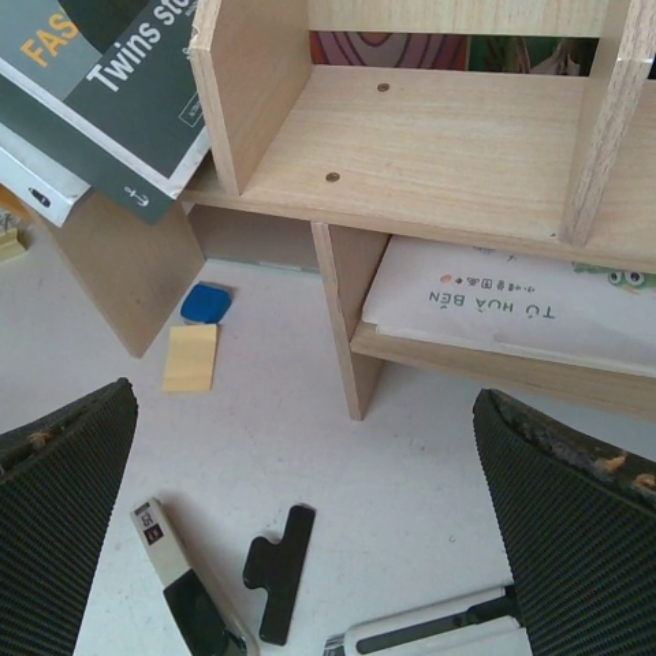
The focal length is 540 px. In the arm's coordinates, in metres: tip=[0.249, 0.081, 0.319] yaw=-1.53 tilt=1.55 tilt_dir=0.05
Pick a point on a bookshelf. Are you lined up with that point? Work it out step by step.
Bookshelf: at (607, 135)
Going straight down, the gripper lands at: (375, 621)
Error right in the picture ≈ 0.116 m
Error up in the picture ≈ 0.110 m
Picture right, in the arm's axes = (cos(yaw), sin(yaw)) = (cos(-1.53), sin(-1.53)) = (0.041, -0.999)
Picture up, in the arm's axes = (-sin(yaw), cos(yaw)) = (0.999, 0.041)
Move = error right * picture right + error up * picture up = 0.116 * (0.041, -0.999) + 0.110 * (0.999, 0.041) = (0.115, -0.111) m
Target = tip + move = (0.249, 0.081) + (0.115, -0.111) = (0.364, -0.030) m
Distance to move = sqrt(0.115^2 + (-0.111)^2) = 0.160 m
Lined up (within 0.02 m)? 0.160 >= 0.02, so no
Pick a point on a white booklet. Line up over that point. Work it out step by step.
White booklet: at (483, 299)
Going straight down, the gripper lands at: (375, 621)
Error right in the picture ≈ 0.094 m
Error up in the picture ≈ 0.176 m
Picture right, in the arm's axes = (cos(yaw), sin(yaw)) = (cos(-1.53), sin(-1.53)) = (0.041, -0.999)
Picture up, in the arm's axes = (-sin(yaw), cos(yaw)) = (0.999, 0.041)
Move = error right * picture right + error up * picture up = 0.094 * (0.041, -0.999) + 0.176 * (0.999, 0.041) = (0.180, -0.087) m
Target = tip + move = (0.249, 0.081) + (0.180, -0.087) = (0.429, -0.006) m
Distance to move = sqrt(0.180^2 + (-0.087)^2) = 0.200 m
Lined up before the move (within 0.02 m)? 0.200 >= 0.02, so no
